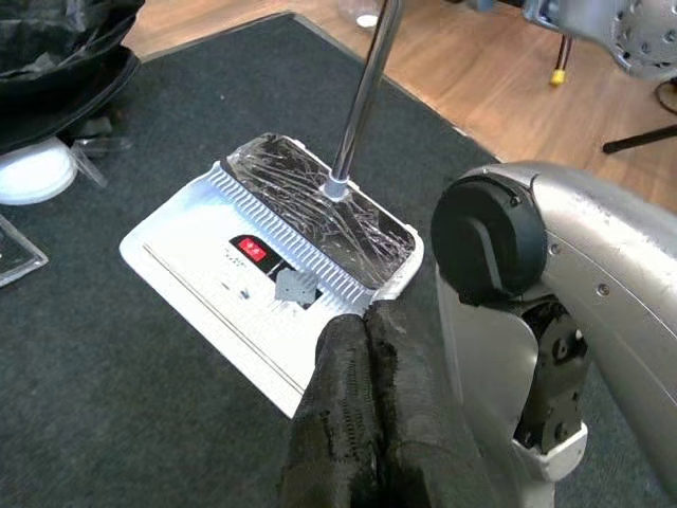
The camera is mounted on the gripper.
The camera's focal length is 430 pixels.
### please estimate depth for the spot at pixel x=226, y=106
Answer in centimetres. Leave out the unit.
62.8

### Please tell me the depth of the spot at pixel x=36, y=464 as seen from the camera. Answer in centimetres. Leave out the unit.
33.8

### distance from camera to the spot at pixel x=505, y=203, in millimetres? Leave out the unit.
252

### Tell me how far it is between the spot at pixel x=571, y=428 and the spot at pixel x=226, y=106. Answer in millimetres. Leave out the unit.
574

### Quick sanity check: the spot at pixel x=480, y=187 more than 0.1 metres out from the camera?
Yes

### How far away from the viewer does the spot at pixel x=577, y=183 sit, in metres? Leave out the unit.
0.250

